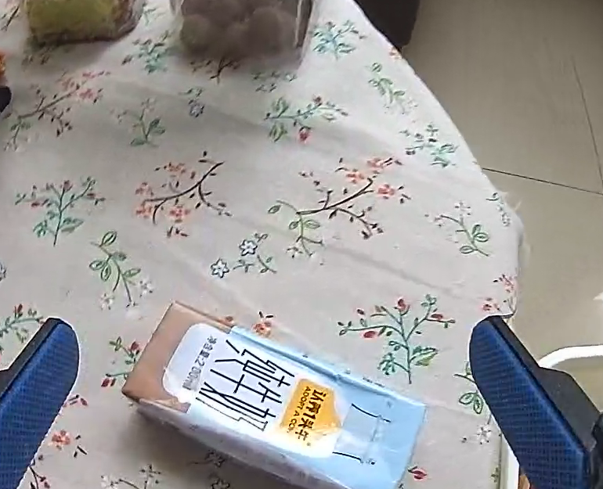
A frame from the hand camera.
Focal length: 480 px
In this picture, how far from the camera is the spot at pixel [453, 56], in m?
~0.682 m
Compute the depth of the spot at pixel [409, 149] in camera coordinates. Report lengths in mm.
~290 mm
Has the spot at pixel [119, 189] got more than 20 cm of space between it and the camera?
Yep
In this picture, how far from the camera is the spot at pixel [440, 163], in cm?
~28.4 cm
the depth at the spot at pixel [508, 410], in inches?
~3.7 in
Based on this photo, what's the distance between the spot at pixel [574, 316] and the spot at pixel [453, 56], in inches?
~16.6 in
